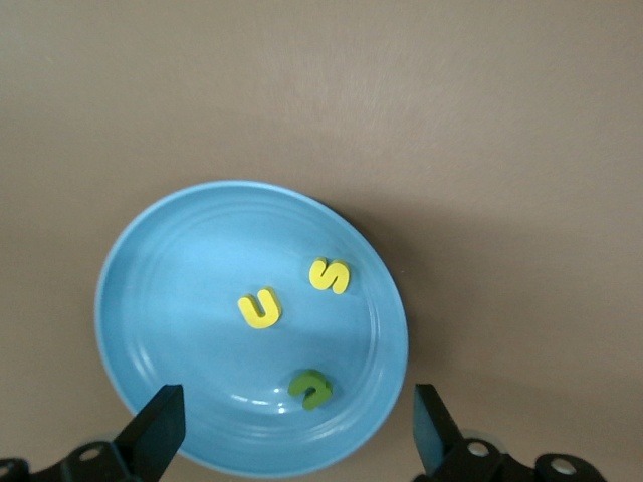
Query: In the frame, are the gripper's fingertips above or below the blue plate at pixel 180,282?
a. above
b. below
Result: b
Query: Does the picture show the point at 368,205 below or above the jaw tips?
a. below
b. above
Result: b
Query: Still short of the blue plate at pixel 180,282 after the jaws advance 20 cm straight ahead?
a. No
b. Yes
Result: a
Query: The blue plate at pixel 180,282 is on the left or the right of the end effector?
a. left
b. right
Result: a
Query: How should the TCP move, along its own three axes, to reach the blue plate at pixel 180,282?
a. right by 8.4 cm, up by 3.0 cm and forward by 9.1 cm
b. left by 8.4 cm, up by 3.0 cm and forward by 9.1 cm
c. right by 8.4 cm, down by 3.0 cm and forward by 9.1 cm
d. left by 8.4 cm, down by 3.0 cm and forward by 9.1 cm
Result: b
